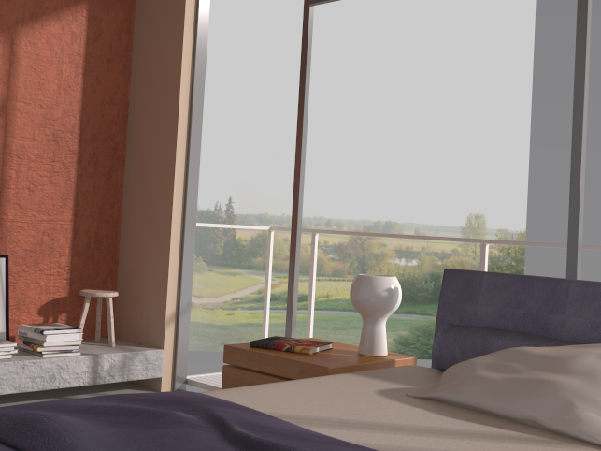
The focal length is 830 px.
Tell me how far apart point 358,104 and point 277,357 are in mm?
19608

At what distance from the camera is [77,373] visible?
16.0ft

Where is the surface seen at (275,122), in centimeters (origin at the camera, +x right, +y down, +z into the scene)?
(-68, -280, 2233)

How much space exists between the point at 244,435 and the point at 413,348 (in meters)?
21.3

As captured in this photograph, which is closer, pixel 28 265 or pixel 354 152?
pixel 28 265

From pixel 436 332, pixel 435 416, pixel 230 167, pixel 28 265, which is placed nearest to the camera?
pixel 435 416

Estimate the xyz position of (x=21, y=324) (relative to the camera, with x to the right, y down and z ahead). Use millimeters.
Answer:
(-1746, 616, 5249)

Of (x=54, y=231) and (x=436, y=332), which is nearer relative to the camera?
(x=436, y=332)

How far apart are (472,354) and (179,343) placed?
8.90 ft

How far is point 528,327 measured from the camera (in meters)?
3.13

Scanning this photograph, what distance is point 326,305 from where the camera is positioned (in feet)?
73.8

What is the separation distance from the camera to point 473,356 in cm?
307

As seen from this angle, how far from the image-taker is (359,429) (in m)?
2.22

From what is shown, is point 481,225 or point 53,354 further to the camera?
point 481,225

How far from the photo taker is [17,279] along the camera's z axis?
521 cm

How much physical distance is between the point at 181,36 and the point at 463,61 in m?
18.6

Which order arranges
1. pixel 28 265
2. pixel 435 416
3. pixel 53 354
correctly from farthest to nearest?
pixel 28 265 → pixel 53 354 → pixel 435 416

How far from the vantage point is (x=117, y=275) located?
18.8 feet

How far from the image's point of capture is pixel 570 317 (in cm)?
303

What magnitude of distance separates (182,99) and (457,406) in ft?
10.9

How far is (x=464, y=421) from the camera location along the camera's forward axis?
94.1 inches

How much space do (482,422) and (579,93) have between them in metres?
1.71

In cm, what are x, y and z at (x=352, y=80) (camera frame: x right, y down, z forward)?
(143, -396, 2253)
